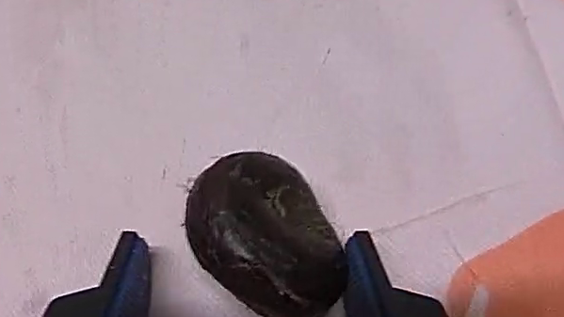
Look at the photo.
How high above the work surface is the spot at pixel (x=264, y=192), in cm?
2.1 centimetres

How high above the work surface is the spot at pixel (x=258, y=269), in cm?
2.1 centimetres

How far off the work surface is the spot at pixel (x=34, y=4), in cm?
0.0 centimetres

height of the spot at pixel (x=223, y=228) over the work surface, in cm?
2.2 centimetres

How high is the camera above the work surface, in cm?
12.2 centimetres

